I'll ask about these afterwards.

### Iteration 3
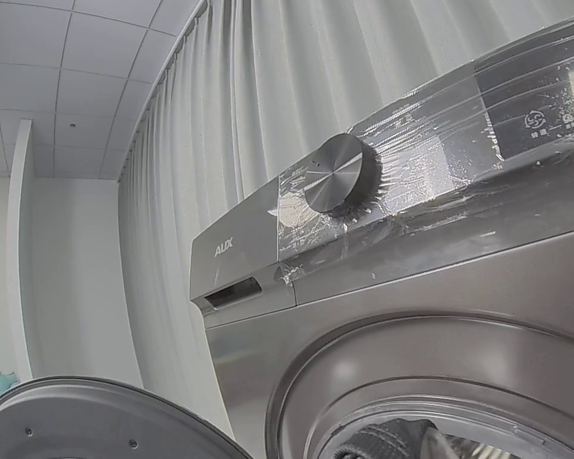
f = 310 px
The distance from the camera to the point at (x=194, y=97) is 2.022 m.
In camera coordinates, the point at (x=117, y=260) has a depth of 3.770 m.
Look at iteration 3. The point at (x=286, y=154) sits 1.142 m from the camera.

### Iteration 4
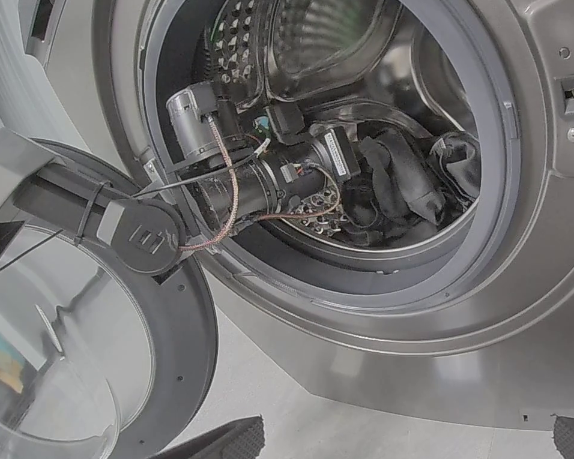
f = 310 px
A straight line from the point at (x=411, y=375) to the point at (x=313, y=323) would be 0.142 m long.
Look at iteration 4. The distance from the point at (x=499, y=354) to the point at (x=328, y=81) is 0.461 m.
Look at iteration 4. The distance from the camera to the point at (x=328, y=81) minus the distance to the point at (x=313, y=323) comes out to 0.095 m.
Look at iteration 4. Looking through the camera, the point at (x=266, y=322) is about 0.450 m away.
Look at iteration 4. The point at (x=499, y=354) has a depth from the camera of 0.233 m.
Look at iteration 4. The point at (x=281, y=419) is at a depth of 0.583 m.
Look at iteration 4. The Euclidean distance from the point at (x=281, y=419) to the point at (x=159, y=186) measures 0.495 m.
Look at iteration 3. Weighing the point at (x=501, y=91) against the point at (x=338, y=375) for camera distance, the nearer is the point at (x=501, y=91).
